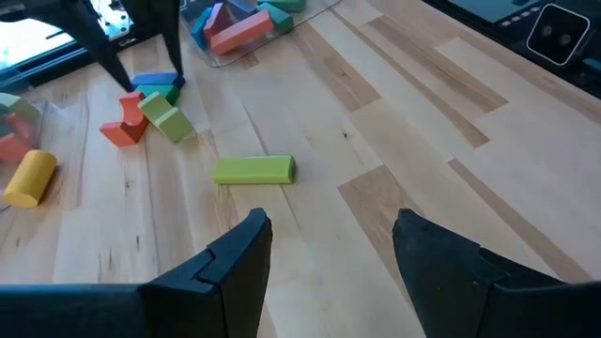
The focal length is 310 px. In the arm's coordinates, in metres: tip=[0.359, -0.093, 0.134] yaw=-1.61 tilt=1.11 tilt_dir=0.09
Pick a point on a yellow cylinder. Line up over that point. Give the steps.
Yellow cylinder: at (23, 192)
Going straight down, the gripper lands at: (367, 324)
Gap right in the picture ≈ -0.331 m
Gap up in the picture ≈ 0.137 m
Picture right, in the arm's axes = (cos(yaw), sin(yaw)) = (cos(-1.61), sin(-1.61)) = (-0.039, -0.999)
Picture up, in the arm's axes = (-sin(yaw), cos(yaw)) = (0.999, -0.039)
Move = gap right · picture right + gap up · picture up = -0.331 · (-0.039, -0.999) + 0.137 · (0.999, -0.039) = (0.150, 0.325) m
Target = tip + move = (0.359, -0.093) + (0.150, 0.325) = (0.509, 0.232) m
Distance to move = √(0.150² + 0.325²) = 0.358 m
Lined up already (within 0.02 m)? 0.358 ≥ 0.02, so no
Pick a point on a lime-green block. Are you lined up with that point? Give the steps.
Lime-green block: at (261, 169)
Going straight down, the gripper lands at: (367, 324)
Gap right in the picture ≈ -0.073 m
Gap up in the picture ≈ 0.127 m
Picture right, in the arm's axes = (cos(yaw), sin(yaw)) = (cos(-1.61), sin(-1.61)) = (-0.039, -0.999)
Picture up, in the arm's axes = (-sin(yaw), cos(yaw)) = (0.999, -0.039)
Move = gap right · picture right + gap up · picture up = -0.073 · (-0.039, -0.999) + 0.127 · (0.999, -0.039) = (0.130, 0.068) m
Target = tip + move = (0.359, -0.093) + (0.130, 0.068) = (0.489, -0.025) m
Distance to move = √(0.130² + 0.068²) = 0.147 m
Lined up (within 0.02 m)? 0.147 ≥ 0.02, so no
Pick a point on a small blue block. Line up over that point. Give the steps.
Small blue block: at (197, 32)
Going straight down, the gripper lands at: (367, 324)
Gap right in the picture ≈ -0.177 m
Gap up in the picture ≈ 0.372 m
Picture right, in the arm's axes = (cos(yaw), sin(yaw)) = (cos(-1.61), sin(-1.61)) = (-0.039, -0.999)
Picture up, in the arm's axes = (-sin(yaw), cos(yaw)) = (0.999, -0.039)
Move = gap right · picture right + gap up · picture up = -0.177 · (-0.039, -0.999) + 0.372 · (0.999, -0.039) = (0.379, 0.162) m
Target = tip + move = (0.359, -0.093) + (0.379, 0.162) = (0.738, 0.069) m
Distance to move = √(0.379² + 0.162²) = 0.412 m
Lined up already (within 0.02 m)? 0.412 ≥ 0.02, so no
